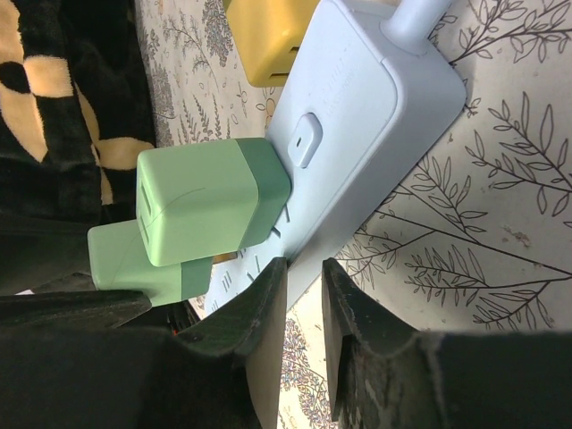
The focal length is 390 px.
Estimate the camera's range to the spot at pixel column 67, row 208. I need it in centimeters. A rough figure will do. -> 38 centimeters
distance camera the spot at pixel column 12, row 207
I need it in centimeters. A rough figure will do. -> 38 centimeters
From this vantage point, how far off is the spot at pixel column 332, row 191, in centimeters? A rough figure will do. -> 11 centimeters
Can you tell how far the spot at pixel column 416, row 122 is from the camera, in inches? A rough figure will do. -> 4 inches
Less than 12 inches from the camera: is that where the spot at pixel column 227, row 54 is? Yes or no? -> Yes
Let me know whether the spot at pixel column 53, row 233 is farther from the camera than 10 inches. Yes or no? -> No
